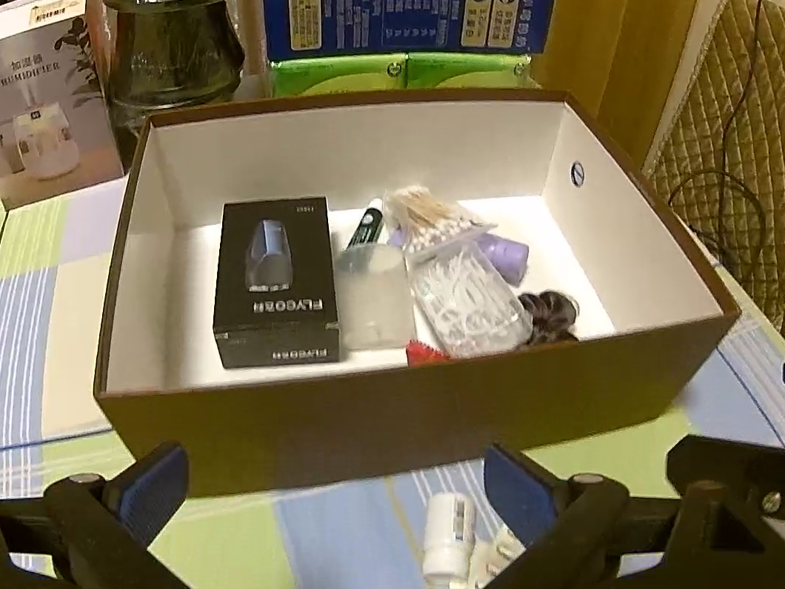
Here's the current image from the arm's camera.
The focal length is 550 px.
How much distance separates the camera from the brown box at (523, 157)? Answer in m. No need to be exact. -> 0.45m
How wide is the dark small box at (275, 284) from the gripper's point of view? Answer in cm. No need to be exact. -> 8cm
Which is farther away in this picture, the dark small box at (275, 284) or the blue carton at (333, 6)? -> the blue carton
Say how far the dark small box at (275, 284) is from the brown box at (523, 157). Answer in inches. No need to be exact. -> 10in
